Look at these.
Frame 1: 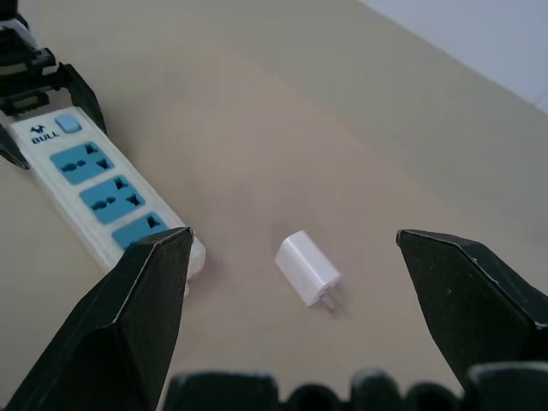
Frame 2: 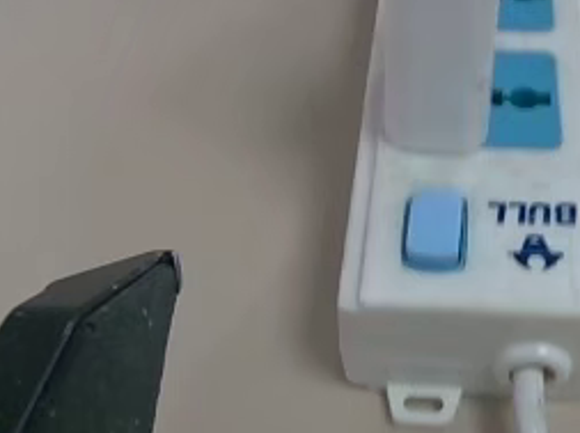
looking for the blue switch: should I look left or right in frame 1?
left
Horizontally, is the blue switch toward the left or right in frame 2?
right
